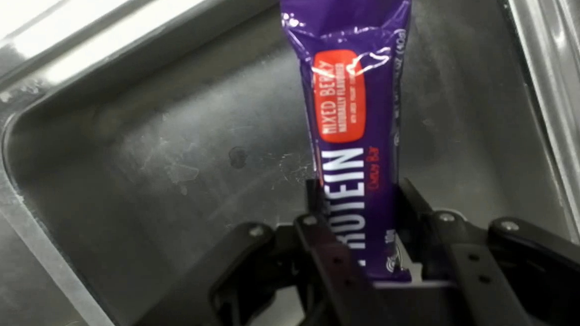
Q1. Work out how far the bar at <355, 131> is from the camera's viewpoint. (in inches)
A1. About 5.5 inches.

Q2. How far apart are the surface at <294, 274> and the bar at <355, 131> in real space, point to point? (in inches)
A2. That's roughly 2.2 inches.

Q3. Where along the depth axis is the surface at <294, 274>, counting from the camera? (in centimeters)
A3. Somewhere near 12.6 centimeters.

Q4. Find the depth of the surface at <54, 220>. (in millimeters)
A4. Maybe 299 millimeters.

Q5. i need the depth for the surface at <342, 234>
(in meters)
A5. Estimated at 0.156 meters.

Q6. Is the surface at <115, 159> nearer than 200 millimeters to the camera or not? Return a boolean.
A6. false

